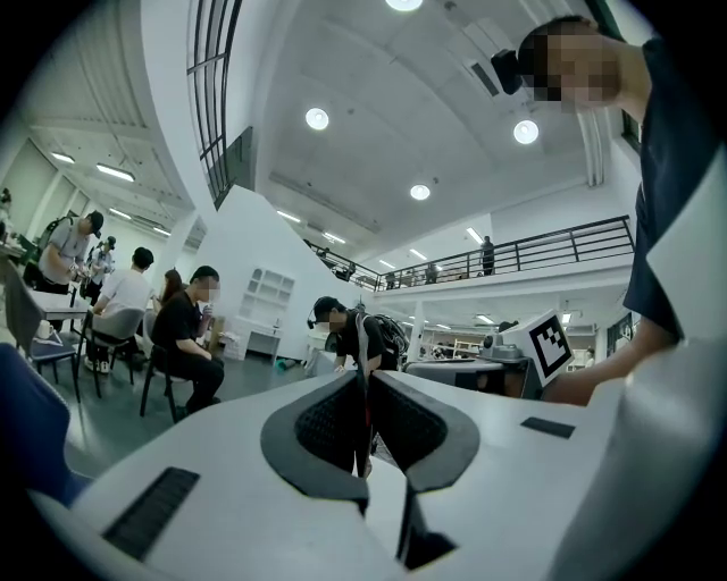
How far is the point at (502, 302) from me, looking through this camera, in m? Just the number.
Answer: 4.03
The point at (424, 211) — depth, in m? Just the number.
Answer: 6.73
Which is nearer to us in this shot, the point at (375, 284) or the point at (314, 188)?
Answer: point at (314, 188)
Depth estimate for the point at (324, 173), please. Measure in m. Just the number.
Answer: 5.98
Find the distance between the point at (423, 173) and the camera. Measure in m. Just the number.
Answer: 5.11
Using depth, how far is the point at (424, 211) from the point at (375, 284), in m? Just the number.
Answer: 4.18
